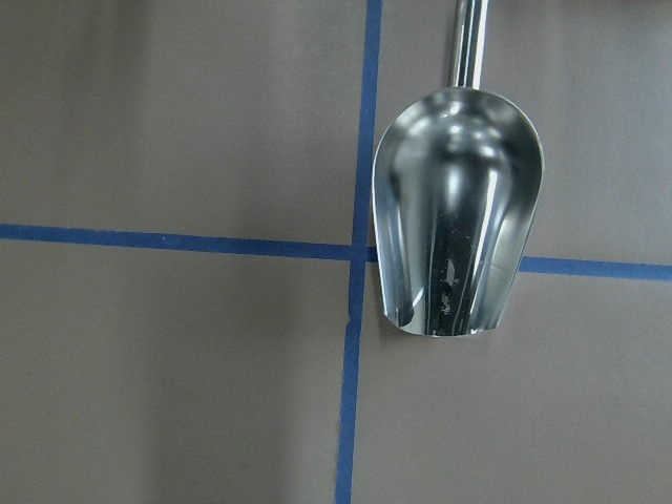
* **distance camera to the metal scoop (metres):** 0.284
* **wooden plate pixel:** Wooden plate not visible
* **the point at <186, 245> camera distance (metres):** 0.313
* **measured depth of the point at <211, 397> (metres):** 0.308
